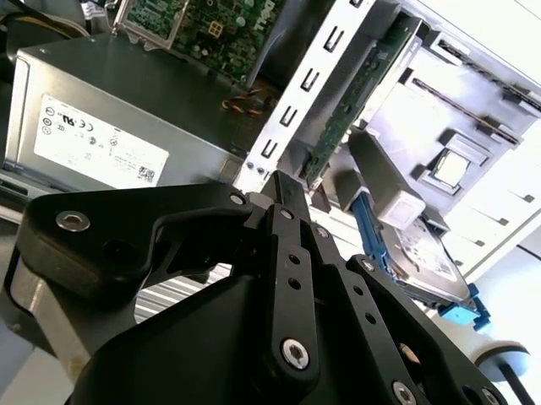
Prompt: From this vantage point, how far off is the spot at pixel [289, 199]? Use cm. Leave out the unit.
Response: 13.9

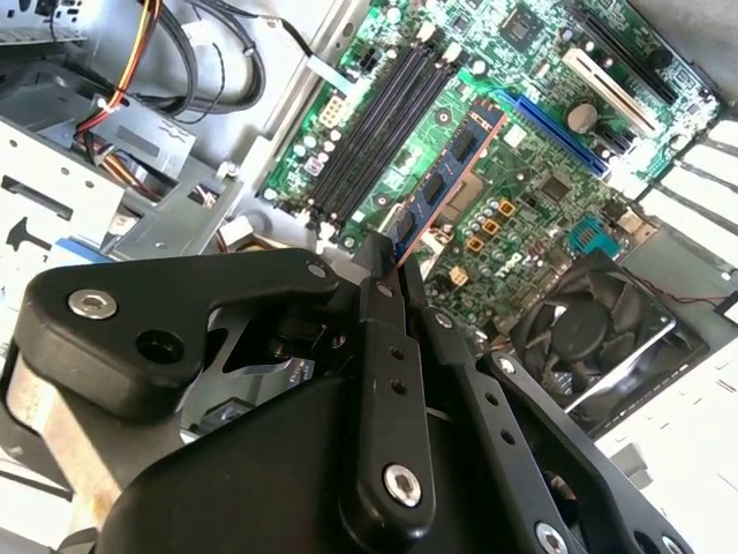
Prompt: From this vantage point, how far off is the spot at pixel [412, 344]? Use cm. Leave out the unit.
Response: 9.9

